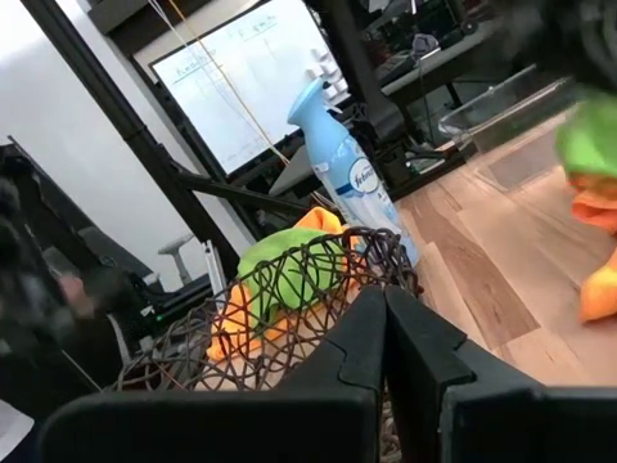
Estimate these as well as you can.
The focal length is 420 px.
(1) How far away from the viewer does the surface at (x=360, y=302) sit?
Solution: approximately 0.093 m
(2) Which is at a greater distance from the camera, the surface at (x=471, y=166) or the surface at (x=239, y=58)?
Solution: the surface at (x=239, y=58)
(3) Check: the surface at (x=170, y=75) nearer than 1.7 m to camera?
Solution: nope
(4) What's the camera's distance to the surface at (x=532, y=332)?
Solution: approximately 0.309 m
